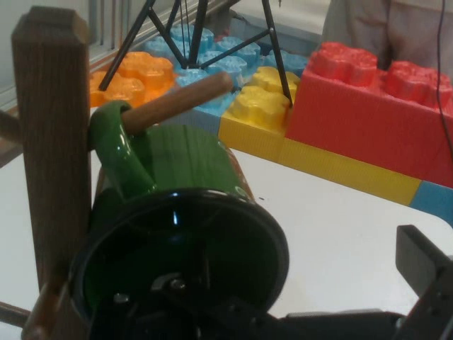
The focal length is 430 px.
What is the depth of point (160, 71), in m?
1.016
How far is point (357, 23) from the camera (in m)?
1.010
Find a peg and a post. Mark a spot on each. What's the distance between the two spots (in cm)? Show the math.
Peg: pixel (178, 103), depth ≈ 17.2 cm
Post: pixel (52, 142), depth ≈ 16.5 cm
Gap across the image ≈ 5.0 cm
Depth gap = 17.2 − 16.5 = 0.7 cm
Distance = √(gap across the image² + depth gap²) = √(5.0² + 0.7²) = 5.0 cm
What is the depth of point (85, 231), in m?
0.195
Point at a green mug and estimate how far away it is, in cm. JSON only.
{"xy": [185, 173], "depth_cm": 18.3}
